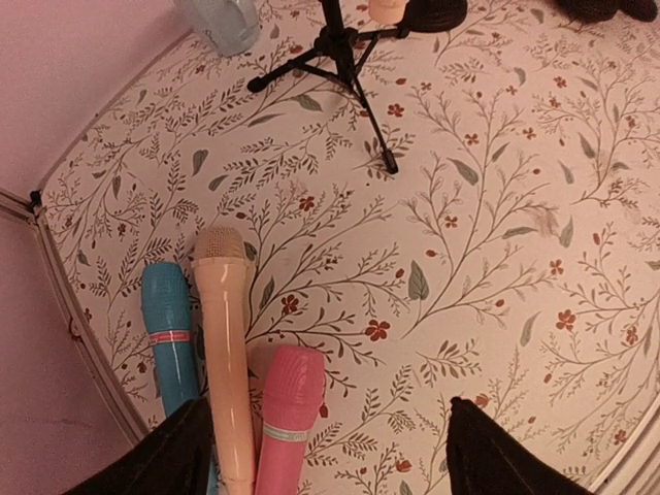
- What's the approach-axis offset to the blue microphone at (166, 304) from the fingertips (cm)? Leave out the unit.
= 16.0
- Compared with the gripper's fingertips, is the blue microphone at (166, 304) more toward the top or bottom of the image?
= top
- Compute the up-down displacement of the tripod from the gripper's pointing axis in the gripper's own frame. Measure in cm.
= up 12.7
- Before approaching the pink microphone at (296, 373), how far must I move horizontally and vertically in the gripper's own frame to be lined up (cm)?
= left 2.2, down 9.7
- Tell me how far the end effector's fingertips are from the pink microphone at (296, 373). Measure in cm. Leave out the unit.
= 14.9
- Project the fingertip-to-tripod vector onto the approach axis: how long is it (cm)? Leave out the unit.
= 25.5
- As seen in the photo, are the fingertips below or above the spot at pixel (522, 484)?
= above
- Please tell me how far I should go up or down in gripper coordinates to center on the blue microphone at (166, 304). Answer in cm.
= down 7.6
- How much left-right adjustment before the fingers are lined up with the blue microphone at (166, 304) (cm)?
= left 13.5
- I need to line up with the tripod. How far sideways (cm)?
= right 0.6
